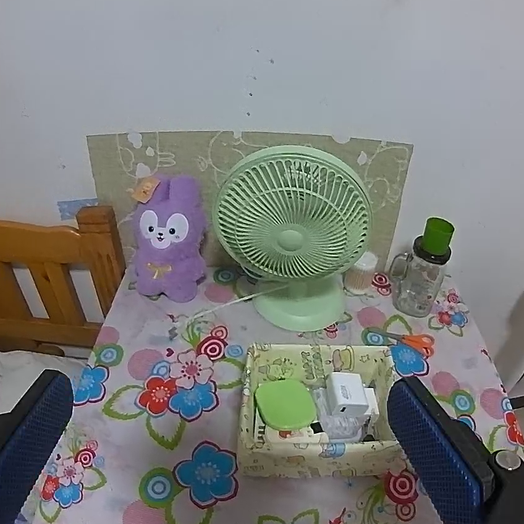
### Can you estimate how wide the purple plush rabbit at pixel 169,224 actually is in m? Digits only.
0.119

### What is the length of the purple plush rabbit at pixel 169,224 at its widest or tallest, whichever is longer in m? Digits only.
0.221

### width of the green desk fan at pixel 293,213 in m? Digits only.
0.211

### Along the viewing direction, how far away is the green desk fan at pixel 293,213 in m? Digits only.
0.461

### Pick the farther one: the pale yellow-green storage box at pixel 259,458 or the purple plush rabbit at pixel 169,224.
purple plush rabbit

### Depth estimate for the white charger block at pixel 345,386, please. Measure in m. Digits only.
0.467

